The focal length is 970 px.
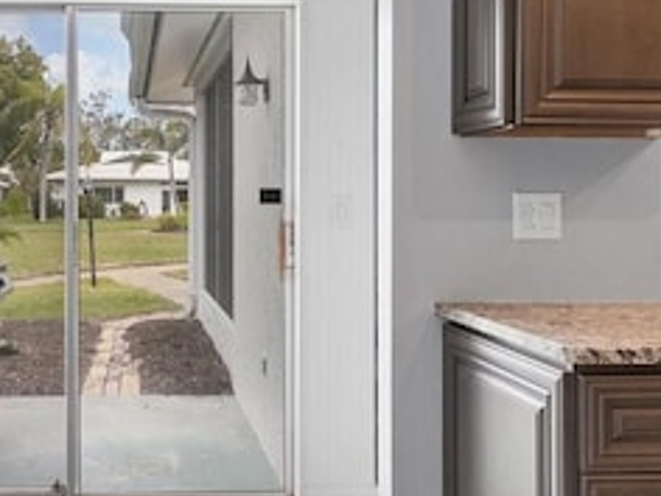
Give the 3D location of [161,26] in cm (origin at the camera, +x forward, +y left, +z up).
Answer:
(385, 69, 90)

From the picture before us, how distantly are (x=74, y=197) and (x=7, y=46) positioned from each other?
0.67 metres

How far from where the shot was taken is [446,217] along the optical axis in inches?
107

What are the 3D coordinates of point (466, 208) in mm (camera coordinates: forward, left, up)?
(2725, -354, 110)

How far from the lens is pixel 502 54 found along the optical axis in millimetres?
2411

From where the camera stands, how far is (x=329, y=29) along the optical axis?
3.84 metres

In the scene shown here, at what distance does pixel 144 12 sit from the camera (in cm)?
377

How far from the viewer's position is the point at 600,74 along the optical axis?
2427 mm

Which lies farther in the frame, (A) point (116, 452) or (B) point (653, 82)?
(A) point (116, 452)

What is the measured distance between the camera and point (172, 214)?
3894 mm

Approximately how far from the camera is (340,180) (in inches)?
153

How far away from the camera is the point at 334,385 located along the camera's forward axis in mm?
3921

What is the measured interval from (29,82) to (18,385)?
4.05 feet

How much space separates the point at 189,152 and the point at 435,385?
1664mm

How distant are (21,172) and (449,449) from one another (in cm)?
206

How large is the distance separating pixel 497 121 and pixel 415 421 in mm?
825

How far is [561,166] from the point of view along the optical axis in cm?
277

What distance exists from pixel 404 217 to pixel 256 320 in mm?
1536

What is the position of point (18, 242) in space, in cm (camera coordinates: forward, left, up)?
(379, 126, 2)
